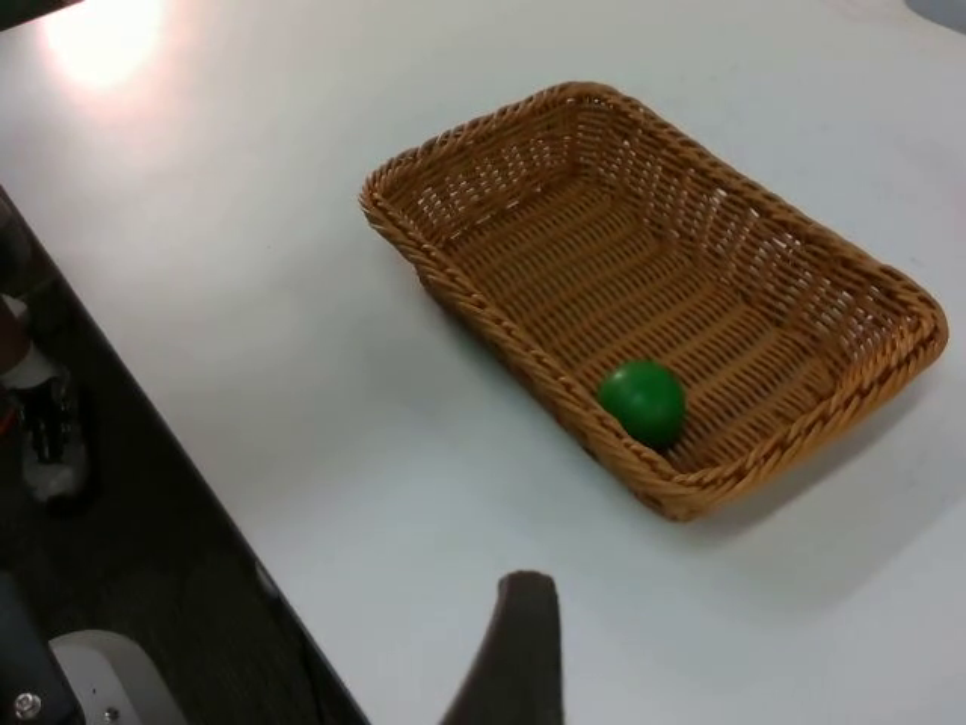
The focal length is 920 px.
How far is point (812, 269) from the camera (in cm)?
49.3
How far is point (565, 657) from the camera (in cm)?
40.1
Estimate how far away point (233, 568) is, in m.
1.260
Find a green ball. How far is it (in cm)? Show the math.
Location: (642, 399)
Opposite edges: (616, 369), (680, 434)
Size in the image = sqrt((680 - 616)^2 + (434 - 369)^2) = 91 px
Physical size: about 4.3 cm
Distance = focal length * physical size / size in the image = 920 * 4.3 / 91 = 43.5 cm
